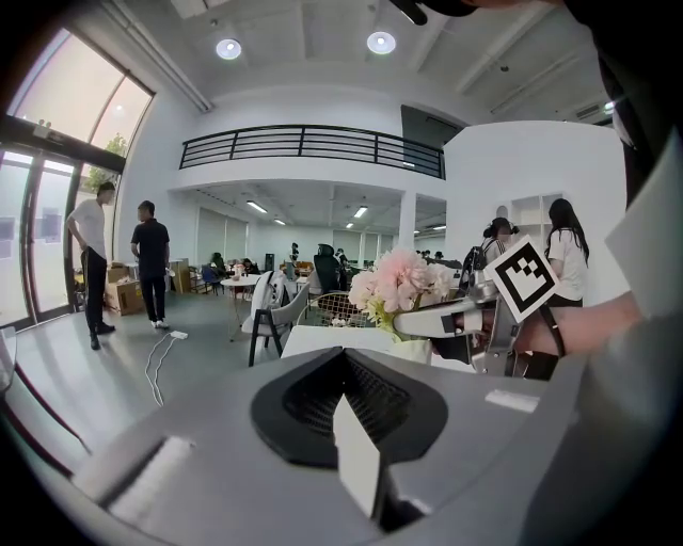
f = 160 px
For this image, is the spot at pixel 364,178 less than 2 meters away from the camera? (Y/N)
N
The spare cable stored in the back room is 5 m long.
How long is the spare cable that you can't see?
5 m
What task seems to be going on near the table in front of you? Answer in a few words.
Handling or arranging flowers
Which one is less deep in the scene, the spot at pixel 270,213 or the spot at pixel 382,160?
spot at pixel 382,160
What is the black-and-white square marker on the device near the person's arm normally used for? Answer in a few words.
Tracking position by camera
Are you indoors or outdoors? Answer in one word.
Indoors
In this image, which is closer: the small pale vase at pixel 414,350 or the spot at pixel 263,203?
small pale vase at pixel 414,350
